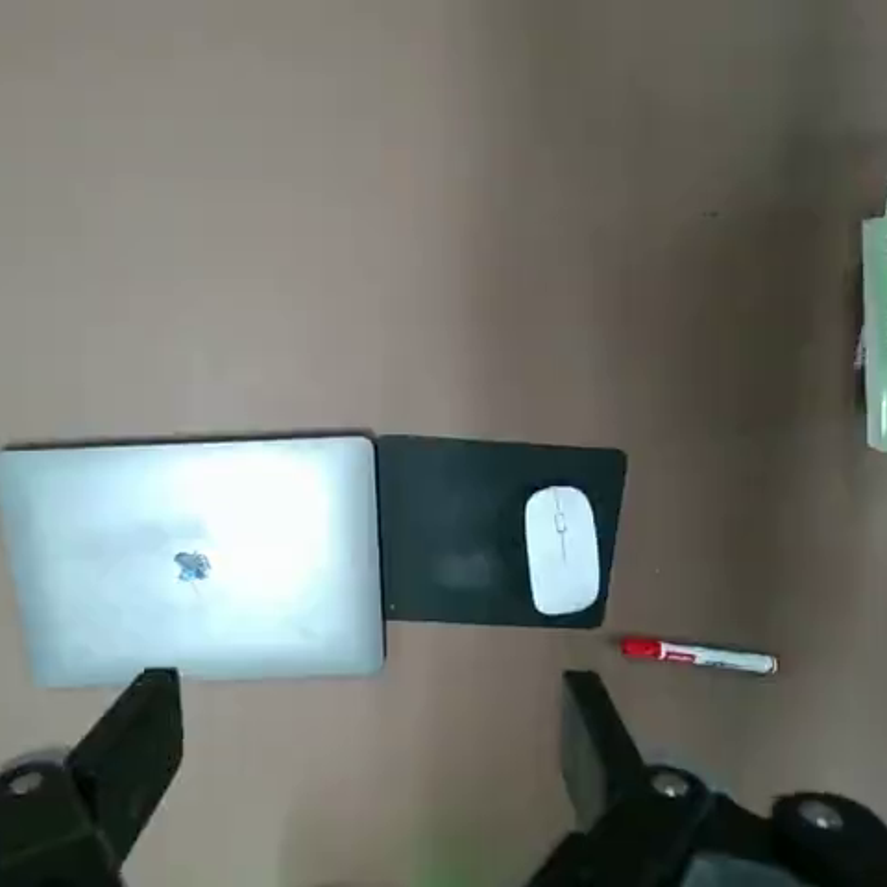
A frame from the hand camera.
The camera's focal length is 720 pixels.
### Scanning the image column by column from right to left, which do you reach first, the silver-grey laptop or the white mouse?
the white mouse

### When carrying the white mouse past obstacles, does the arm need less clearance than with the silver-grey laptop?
yes

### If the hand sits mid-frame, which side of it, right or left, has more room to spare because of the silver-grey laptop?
right

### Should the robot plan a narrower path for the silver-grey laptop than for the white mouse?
no

